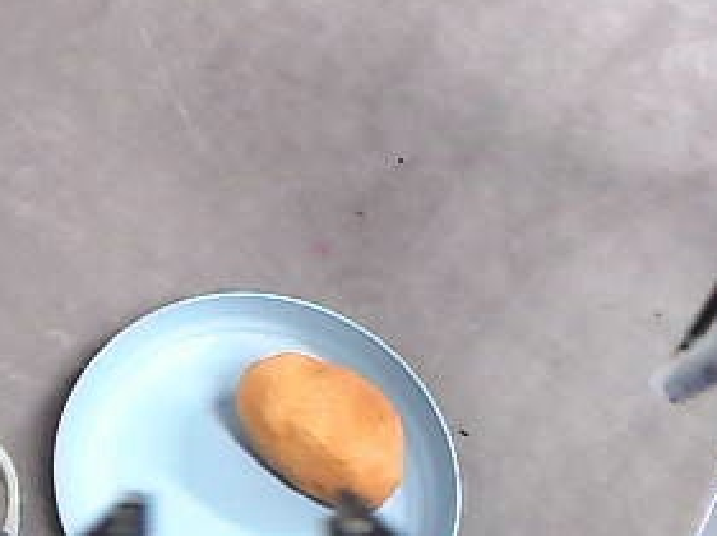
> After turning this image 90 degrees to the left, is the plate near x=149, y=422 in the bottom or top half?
Bottom.
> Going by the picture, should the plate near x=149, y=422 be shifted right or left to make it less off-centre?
Right.
